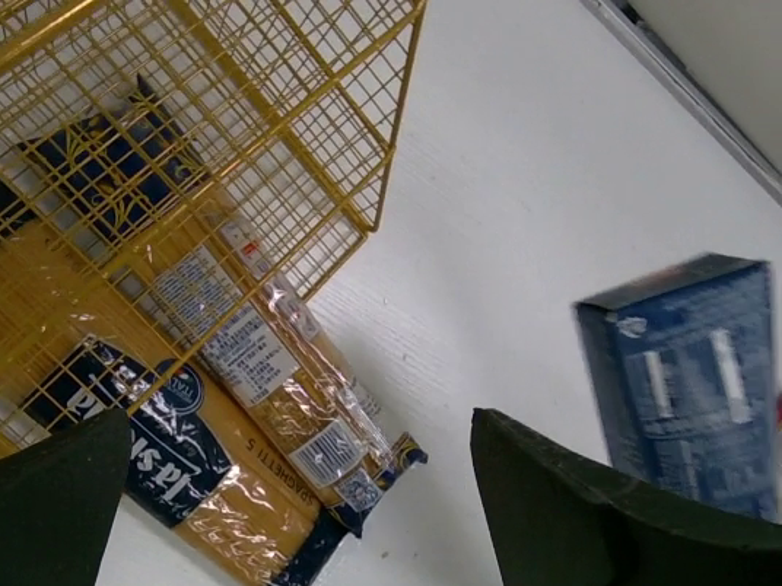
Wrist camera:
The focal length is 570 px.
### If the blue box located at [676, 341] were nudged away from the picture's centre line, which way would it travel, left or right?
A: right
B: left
A

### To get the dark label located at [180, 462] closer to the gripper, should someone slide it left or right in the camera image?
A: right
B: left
A

